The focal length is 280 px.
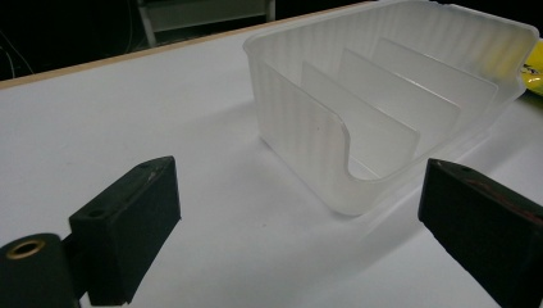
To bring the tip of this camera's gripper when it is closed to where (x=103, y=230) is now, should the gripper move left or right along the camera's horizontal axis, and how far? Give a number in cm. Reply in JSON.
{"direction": "left", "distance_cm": 4.6}

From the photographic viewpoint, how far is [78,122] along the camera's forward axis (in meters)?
0.286

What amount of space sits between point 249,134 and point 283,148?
0.058 metres

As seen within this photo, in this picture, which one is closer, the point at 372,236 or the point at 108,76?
the point at 372,236

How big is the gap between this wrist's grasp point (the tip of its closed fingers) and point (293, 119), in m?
0.086

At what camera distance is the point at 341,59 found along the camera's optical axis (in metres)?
0.287

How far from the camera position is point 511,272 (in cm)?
6.4

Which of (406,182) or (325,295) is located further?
(406,182)

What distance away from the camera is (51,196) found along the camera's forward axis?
0.220 m

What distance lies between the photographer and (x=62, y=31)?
52.36 inches

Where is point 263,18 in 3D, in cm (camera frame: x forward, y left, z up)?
(182.6, 5.6, 89.3)

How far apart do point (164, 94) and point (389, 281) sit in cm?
29.3

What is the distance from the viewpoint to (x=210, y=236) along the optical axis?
19.8 cm

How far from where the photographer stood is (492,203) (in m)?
0.067

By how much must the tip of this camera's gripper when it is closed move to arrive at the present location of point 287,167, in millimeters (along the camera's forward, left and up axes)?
(133, -4, -4)

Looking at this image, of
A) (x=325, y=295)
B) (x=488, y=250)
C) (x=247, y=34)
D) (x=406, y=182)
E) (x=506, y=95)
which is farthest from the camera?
(x=247, y=34)

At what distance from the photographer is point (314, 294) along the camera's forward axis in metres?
0.171

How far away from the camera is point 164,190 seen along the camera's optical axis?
84 mm

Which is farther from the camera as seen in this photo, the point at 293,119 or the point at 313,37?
the point at 313,37

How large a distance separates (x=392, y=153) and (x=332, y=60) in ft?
0.398

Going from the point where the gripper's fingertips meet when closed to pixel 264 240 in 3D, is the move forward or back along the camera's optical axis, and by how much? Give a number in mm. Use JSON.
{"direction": "forward", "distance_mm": 83}

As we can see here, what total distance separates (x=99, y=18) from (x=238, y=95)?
149.3 centimetres

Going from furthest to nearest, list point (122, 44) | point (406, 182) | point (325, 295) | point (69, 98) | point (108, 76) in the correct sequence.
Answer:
1. point (122, 44)
2. point (108, 76)
3. point (69, 98)
4. point (406, 182)
5. point (325, 295)

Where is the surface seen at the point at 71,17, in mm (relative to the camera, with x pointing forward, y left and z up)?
(1281, 932, 635)

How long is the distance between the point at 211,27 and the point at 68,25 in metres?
0.752

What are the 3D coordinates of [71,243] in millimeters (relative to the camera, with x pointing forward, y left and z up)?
(61, 45, -20)
